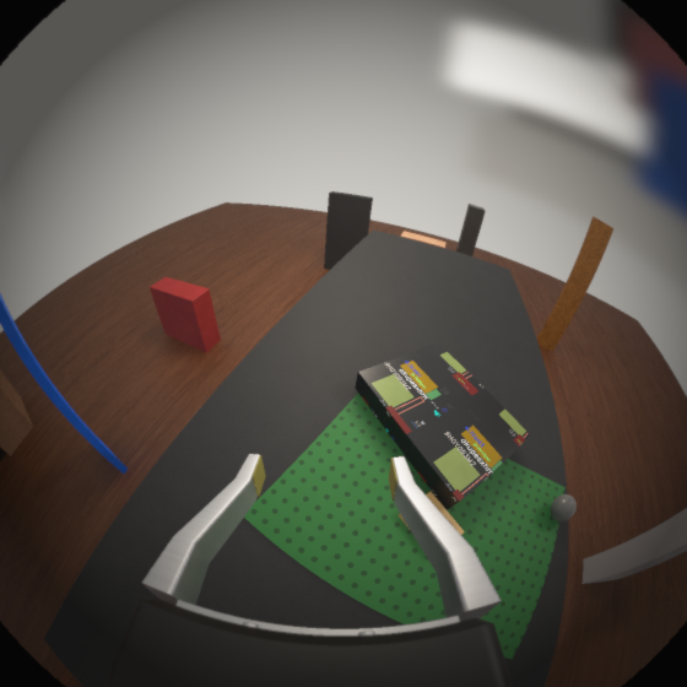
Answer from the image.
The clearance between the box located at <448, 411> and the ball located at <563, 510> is 4 inches.
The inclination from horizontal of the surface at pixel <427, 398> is 0 deg.
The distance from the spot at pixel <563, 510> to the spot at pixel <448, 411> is 10 inches.
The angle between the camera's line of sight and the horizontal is 41 deg.
